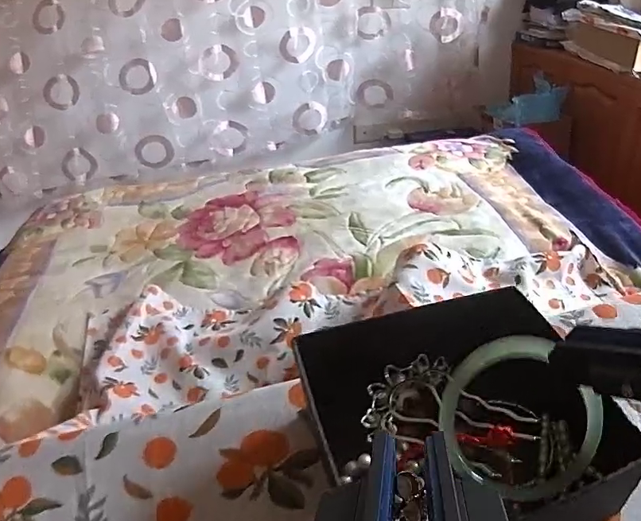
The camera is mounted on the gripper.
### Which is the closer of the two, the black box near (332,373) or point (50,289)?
the black box near (332,373)

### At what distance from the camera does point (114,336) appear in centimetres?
70.8cm

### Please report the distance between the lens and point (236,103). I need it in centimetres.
191.9cm

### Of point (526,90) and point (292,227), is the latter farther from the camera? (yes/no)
no

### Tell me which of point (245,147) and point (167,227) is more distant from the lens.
point (245,147)

